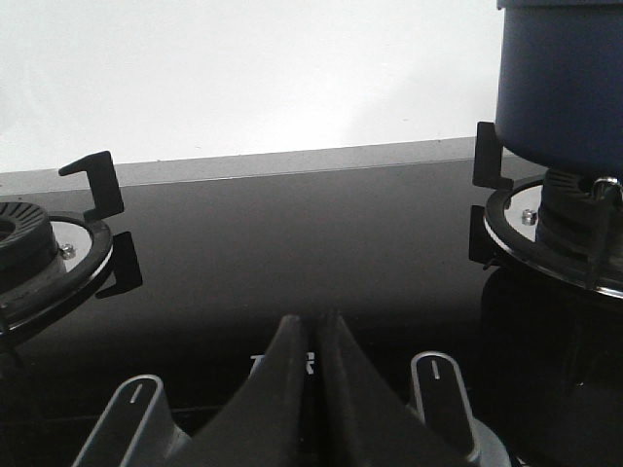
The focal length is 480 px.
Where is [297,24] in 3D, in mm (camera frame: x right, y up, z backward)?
(-15, 196, -499)

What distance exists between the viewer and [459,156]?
487mm

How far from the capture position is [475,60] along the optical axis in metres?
0.515

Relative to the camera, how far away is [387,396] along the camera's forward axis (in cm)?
7.0

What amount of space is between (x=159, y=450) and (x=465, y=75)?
481mm

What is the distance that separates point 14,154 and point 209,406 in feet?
1.558

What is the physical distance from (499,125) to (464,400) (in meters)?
0.212

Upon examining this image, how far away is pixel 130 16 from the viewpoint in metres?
0.491

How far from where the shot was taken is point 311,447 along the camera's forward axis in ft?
0.297

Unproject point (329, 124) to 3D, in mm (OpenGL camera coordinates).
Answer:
(20, 102, -542)

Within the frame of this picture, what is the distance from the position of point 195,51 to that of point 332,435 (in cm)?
49.7

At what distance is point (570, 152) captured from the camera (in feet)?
0.790

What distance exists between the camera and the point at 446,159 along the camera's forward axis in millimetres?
484

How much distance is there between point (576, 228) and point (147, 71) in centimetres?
43.4

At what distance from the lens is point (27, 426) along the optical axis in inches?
8.20

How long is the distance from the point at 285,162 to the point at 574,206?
30.2 centimetres

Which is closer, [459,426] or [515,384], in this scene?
[459,426]

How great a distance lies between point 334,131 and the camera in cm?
54.6

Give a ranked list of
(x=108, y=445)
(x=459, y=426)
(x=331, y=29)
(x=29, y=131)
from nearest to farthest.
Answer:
(x=459, y=426)
(x=108, y=445)
(x=331, y=29)
(x=29, y=131)

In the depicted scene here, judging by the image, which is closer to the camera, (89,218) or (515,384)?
(515,384)

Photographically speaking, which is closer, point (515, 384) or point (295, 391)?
point (295, 391)

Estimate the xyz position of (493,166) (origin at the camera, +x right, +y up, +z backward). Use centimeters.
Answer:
(13.7, 3.6, -36.4)

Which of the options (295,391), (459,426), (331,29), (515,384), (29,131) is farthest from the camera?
(29,131)
